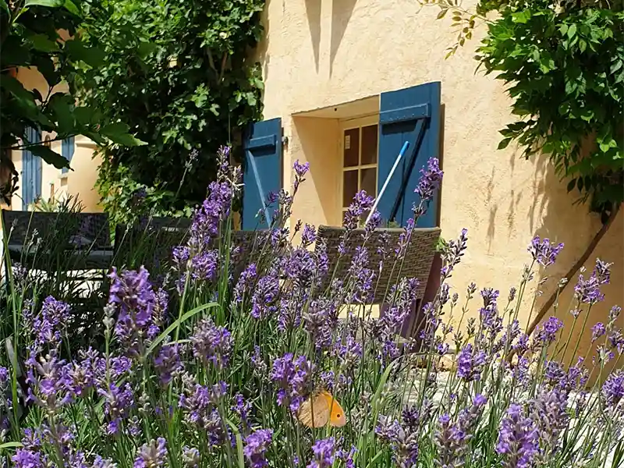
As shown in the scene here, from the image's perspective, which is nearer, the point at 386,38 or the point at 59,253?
the point at 59,253

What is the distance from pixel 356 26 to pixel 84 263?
3.37m

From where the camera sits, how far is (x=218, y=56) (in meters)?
6.72

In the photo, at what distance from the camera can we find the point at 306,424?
982mm

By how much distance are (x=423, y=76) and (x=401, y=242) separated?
2.86m

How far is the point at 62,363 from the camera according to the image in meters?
1.19

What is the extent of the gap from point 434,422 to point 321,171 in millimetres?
4749

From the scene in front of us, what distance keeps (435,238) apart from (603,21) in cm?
130

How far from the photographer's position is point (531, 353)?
1724mm

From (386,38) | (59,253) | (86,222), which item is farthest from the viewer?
(386,38)

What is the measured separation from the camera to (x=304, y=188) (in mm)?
5750

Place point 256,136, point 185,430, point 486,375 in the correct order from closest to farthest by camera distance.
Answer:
point 185,430 < point 486,375 < point 256,136

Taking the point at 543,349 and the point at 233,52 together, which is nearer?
the point at 543,349

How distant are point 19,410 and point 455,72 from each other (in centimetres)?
353

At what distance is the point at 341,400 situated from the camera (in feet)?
4.21

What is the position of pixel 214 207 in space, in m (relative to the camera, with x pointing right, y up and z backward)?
(-0.25, 0.07, -1.73)

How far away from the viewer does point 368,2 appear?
500 cm

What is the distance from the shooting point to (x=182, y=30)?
22.2ft

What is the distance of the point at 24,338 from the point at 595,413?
5.21ft

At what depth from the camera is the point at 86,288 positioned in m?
2.62

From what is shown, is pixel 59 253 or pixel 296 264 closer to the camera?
pixel 296 264

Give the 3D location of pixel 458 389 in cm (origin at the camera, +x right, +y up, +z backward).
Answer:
(34, -37, -158)

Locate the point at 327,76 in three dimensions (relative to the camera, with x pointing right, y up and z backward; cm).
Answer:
(13, 129, -550)
